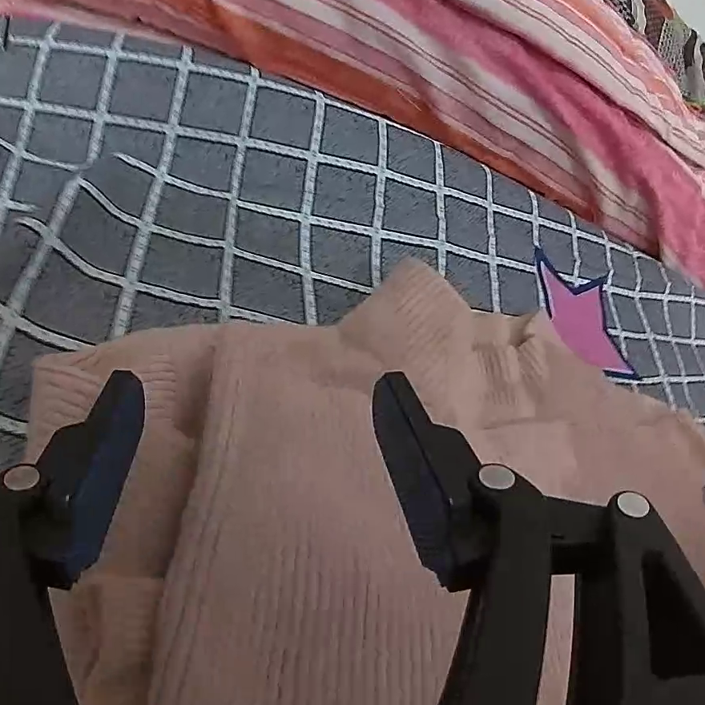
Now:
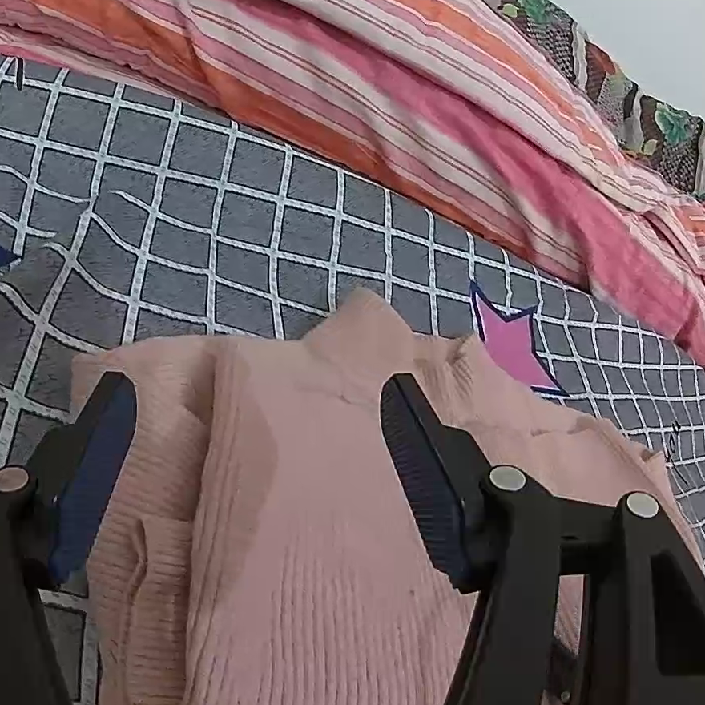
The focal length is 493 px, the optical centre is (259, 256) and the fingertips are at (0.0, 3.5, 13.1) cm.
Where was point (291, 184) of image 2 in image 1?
[324, 138]
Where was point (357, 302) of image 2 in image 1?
[405, 275]
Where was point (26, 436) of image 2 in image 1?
out of view
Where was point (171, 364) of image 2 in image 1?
[165, 361]
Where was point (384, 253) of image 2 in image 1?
[436, 216]
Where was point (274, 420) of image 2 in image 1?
[284, 423]
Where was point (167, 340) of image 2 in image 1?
[163, 331]
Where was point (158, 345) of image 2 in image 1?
[152, 338]
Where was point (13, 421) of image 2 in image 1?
out of view
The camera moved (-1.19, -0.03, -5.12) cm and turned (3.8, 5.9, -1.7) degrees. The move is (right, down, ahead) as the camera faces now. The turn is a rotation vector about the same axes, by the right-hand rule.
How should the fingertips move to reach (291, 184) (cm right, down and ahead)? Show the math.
Match in image 1: (324, 138)
Lens distortion: too large to triangulate
Depth by eye ≈ 34.7 cm
Right of the camera = (x − centre x) × depth ÷ focal length = (291 − 259) × 34.7 ÷ 493 = 2.3 cm
Down from the camera = (y − centre y) × depth ÷ focal length = (184 − 256) × 34.7 ÷ 493 = -5.1 cm
From the fingertips = (right, down, depth) − fingertips = (2.3, -5.1, 34.7) − (0.0, 3.5, 13.1) = (2.3, -8.6, 21.6) cm
Between the fingers? no
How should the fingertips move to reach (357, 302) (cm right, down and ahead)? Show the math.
Match in image 1: (405, 275)
Lens distortion: small
Without the rotation = (405, 275) rotated by (-3.8, -5.9, 1.7) degrees = (351, 311)
Disparity in y = 311 − 302 = 9 px, too small to triangulate
Depth by eye ≈ 29.5 cm
Right of the camera = (x − centre x) × depth ÷ focal length = (357 − 259) × 29.5 ÷ 493 = 5.9 cm
Down from the camera = (y − centre y) × depth ÷ focal length = (302 − 256) × 29.5 ÷ 493 = 2.8 cm
From the fingertips = (right, down, depth) − fingertips = (5.9, 2.8, 29.5) − (0.0, 3.5, 13.1) = (5.9, -0.7, 16.4) cm
Between the fingers? no
